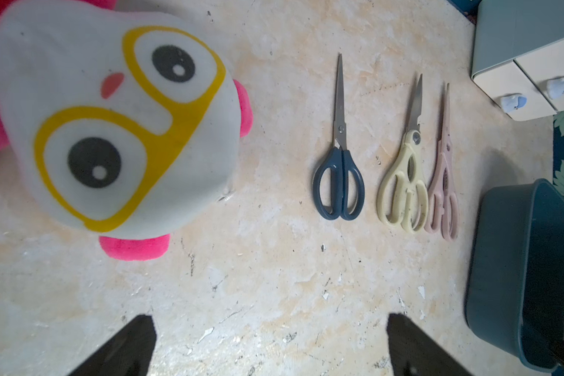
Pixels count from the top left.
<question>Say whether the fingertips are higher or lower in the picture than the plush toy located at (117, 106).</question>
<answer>lower</answer>
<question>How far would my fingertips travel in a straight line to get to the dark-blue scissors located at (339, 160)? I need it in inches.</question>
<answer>7.5 inches</answer>
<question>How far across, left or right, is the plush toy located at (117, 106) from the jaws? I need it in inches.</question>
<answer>2.7 inches to the left</answer>
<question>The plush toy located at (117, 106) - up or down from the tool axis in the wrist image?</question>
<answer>up</answer>
